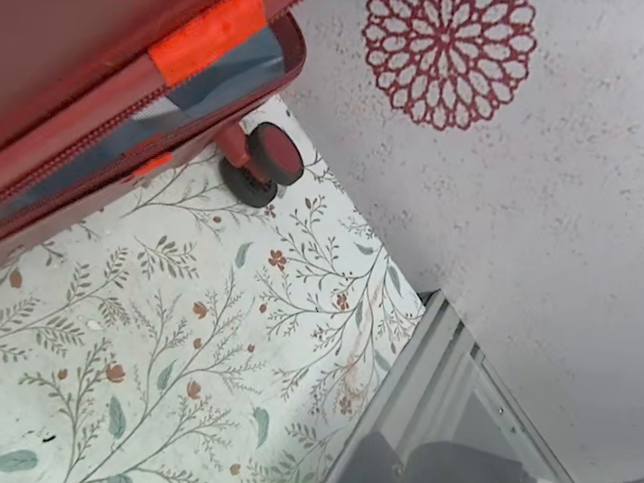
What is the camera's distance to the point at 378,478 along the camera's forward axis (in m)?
0.503

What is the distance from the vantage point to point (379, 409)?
1.783 ft

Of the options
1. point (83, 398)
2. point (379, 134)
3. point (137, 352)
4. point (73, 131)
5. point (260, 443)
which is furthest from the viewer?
point (379, 134)

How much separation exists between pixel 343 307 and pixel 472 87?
24.3 centimetres

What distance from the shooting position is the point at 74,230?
1.349 ft

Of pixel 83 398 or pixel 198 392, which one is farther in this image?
pixel 198 392

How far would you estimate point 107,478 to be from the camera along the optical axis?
1.192 feet

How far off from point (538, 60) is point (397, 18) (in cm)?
14.6

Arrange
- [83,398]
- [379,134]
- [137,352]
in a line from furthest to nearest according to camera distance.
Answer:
[379,134] > [137,352] > [83,398]

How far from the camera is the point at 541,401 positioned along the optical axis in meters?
0.704

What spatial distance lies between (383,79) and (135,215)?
30.9cm

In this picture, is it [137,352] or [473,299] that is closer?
[137,352]

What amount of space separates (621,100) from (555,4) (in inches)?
4.01

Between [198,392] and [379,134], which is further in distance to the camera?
[379,134]

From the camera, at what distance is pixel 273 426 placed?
46.1 centimetres

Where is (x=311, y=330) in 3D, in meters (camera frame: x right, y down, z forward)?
(-0.009, 0.072, 0.526)

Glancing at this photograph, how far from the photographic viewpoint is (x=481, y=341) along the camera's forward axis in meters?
0.708

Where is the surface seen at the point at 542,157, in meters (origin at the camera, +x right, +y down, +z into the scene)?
(0.220, -0.079, 0.590)

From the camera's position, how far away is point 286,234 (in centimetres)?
54.7

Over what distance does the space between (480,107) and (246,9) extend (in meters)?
0.489

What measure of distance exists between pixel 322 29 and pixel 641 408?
1.704 feet

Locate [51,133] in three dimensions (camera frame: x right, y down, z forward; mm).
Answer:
(-66, -25, 151)

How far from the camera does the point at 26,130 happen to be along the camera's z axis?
0.490ft
